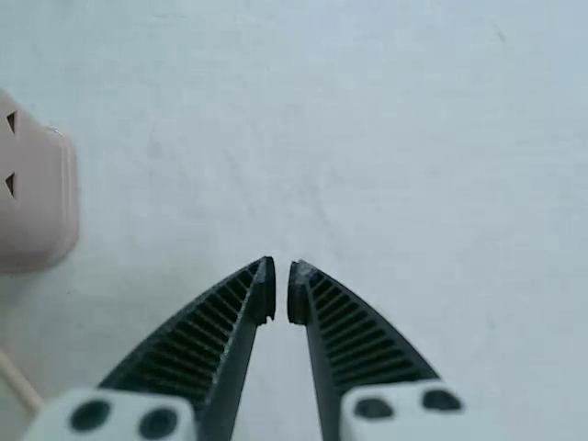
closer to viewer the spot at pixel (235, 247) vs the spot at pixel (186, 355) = The spot at pixel (186, 355)
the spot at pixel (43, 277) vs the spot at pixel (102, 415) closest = The spot at pixel (102, 415)
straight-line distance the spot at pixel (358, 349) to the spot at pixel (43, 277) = 16.6 cm
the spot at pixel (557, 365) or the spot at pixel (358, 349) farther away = The spot at pixel (557, 365)
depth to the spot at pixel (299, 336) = 19.0 cm
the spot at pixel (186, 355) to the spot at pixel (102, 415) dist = 2.2 cm
